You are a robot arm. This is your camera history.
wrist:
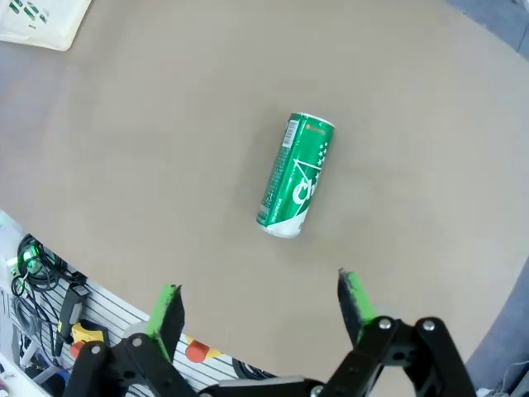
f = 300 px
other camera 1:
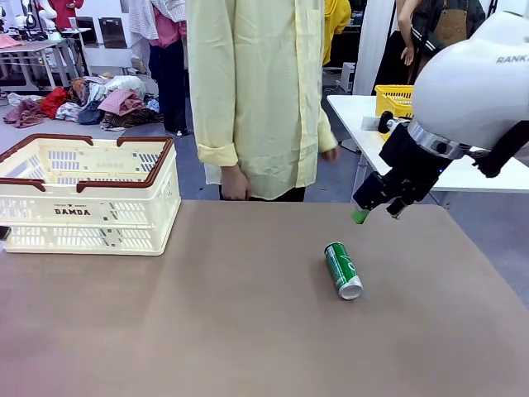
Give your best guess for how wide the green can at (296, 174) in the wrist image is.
Close to 5.0 cm.
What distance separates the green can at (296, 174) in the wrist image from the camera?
30.4 cm or so.
